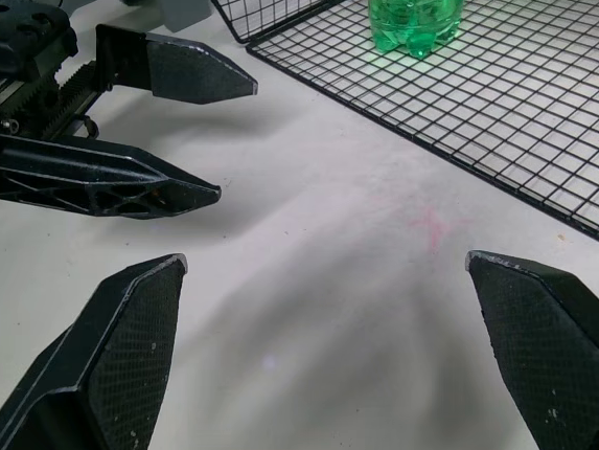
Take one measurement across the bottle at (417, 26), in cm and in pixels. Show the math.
Physical span ≈ 5.8 cm
Edge pixels: (371, 26), (457, 26)
Apparent span = 457 - 371 = 86 px
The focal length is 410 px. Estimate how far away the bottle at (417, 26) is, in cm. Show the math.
Distance from the camera = focal length × physical span / apparent span = 410 × 5.8 / 86 = 27.7 cm
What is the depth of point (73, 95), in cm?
17.2
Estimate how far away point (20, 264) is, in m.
0.212
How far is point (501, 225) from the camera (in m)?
0.184
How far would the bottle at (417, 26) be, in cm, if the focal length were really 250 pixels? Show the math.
Distance from the camera = focal length × physical span / apparent span = 250 × 5.8 / 86 = 16.9 cm
